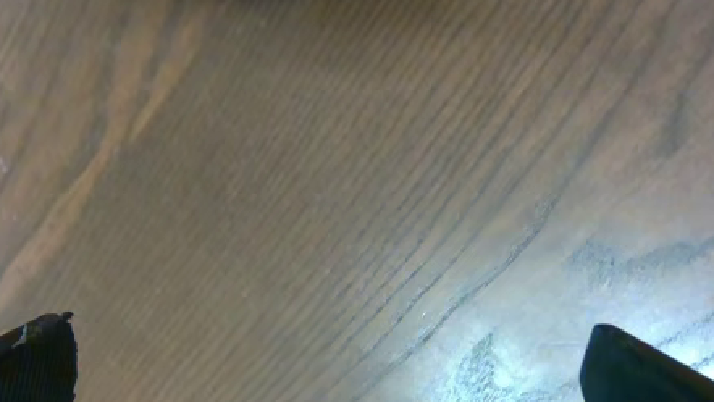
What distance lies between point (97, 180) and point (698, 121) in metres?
0.265

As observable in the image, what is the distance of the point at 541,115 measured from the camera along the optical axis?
21.0 centimetres

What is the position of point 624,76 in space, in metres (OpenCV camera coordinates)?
(0.101, -0.047, 0.202)

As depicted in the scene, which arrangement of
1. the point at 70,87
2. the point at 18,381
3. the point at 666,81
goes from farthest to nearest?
the point at 70,87 → the point at 666,81 → the point at 18,381

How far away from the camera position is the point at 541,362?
22.9 centimetres

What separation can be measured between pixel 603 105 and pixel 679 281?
0.074 meters

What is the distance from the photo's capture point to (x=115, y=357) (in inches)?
10.78

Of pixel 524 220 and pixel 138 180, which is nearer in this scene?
pixel 524 220

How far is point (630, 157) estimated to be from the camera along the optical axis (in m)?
0.207

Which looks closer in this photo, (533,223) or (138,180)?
(533,223)

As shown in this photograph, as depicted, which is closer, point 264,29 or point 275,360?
point 264,29

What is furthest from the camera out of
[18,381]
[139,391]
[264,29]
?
[139,391]

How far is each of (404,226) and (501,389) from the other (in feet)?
0.269

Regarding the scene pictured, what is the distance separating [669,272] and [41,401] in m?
0.215

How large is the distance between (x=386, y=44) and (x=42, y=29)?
0.174 meters

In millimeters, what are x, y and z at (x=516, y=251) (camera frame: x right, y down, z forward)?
(65, 20, 222)

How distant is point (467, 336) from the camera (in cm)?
23.3

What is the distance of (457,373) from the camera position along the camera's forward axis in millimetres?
237

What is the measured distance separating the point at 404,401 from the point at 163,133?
16.8cm

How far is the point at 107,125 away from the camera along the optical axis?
9.85 inches

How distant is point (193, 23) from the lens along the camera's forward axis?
232 millimetres

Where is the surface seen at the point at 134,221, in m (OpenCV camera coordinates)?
(-0.111, 0.011, 0.257)

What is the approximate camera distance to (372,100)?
222 mm
